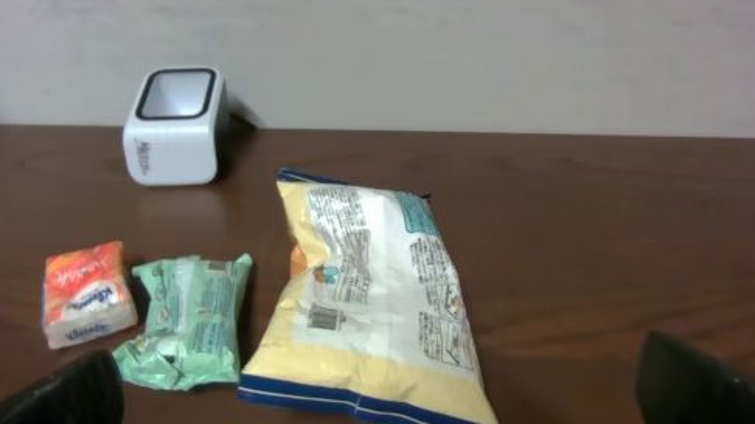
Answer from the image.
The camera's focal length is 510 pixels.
The orange tissue pack at [87, 305] lies to the gripper's left.
The Euclidean distance from the gripper fingertips to the green pack at [180, 356] is 8.4 inches.
The distance between the lens and the orange tissue pack at [87, 305] is 12.4 inches.
